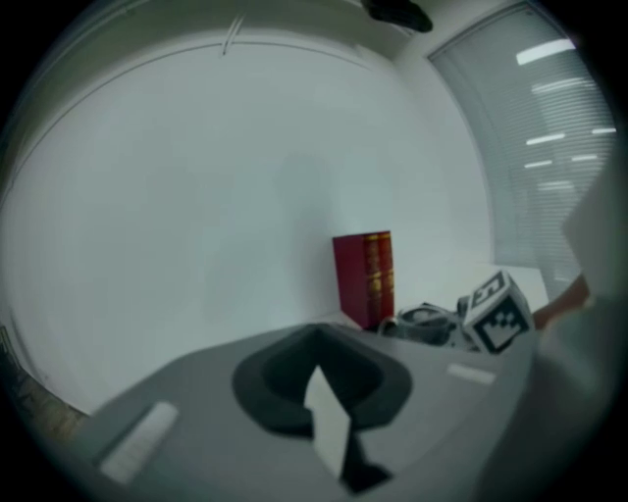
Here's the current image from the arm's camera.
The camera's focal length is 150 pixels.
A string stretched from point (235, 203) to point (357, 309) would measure 18 inches.
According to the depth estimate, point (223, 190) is 15 inches from the camera.
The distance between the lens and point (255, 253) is 16 inches.
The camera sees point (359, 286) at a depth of 15 inches.
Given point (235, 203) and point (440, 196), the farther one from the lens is point (440, 196).
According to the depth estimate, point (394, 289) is 24 inches from the camera.
